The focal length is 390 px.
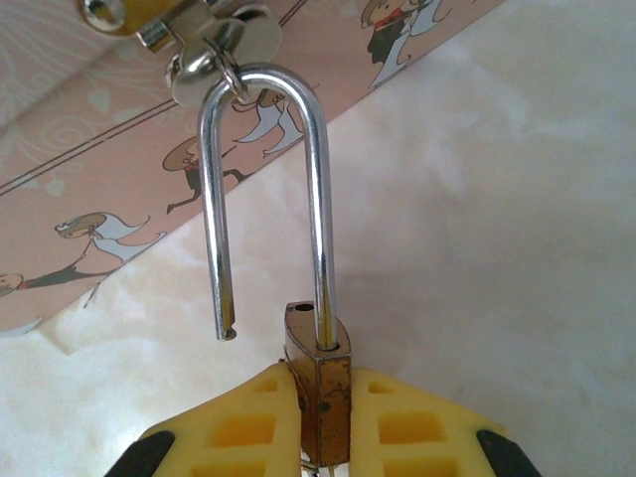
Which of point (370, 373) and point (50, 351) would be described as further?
point (50, 351)

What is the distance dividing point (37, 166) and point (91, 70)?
2.6 centimetres

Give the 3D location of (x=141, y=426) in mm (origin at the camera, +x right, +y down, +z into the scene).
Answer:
(-56, 58, 123)

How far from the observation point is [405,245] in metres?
0.12

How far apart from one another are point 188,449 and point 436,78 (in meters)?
0.12

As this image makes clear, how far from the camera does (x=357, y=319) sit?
11.5 cm

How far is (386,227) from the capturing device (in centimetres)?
11.7

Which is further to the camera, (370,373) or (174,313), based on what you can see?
(174,313)

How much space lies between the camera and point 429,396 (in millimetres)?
75

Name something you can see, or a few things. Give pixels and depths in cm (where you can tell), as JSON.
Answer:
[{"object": "small metal ring", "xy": [224, 55]}, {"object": "padlock", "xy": [323, 397], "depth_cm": 7.6}, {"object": "silvery shackle", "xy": [318, 189], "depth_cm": 7.7}]

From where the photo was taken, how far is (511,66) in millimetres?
117

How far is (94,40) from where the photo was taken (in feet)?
0.21

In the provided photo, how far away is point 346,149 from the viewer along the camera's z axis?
0.12 m

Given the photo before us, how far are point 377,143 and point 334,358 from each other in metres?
0.07

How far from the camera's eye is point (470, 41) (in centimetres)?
12.0

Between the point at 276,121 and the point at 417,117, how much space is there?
1.73 inches

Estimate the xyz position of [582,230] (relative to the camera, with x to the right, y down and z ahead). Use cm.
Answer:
(7.4, -0.4, 10.8)

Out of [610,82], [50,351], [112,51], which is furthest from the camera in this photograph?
[50,351]
